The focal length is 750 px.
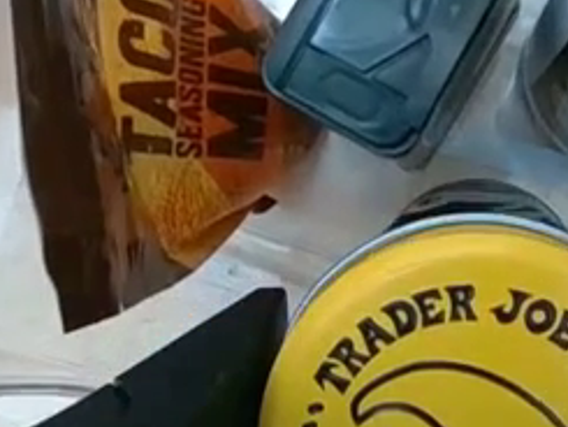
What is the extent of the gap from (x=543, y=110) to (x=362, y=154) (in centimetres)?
5.6

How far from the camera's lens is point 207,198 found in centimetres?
16.2

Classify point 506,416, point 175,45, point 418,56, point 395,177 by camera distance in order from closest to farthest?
point 506,416
point 418,56
point 175,45
point 395,177

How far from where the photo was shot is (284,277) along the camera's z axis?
222 millimetres

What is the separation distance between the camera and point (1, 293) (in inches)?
9.50

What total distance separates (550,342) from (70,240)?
0.061 meters

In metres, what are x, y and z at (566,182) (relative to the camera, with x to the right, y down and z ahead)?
(0.079, -0.009, 0.203)

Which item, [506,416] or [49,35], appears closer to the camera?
[506,416]

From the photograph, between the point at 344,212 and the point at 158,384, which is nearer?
the point at 158,384

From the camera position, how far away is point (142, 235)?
0.418 feet

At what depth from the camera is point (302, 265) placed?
220 millimetres

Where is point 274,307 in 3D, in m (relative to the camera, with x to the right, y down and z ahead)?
(-0.001, 0.012, 0.101)

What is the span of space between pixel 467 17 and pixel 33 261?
0.531 ft

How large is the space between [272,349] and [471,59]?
73 mm

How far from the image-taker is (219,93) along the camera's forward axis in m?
0.163

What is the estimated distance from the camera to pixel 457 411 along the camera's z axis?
0.244ft

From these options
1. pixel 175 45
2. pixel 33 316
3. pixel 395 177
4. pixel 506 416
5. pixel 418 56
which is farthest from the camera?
pixel 33 316

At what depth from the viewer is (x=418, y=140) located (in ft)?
0.428

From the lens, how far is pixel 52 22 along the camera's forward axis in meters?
0.104

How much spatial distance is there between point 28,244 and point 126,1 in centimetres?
12.4

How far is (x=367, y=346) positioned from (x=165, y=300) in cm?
16.0

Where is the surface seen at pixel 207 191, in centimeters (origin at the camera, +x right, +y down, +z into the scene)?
(-1.5, -0.5, 16.2)

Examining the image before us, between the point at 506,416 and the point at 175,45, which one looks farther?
the point at 175,45
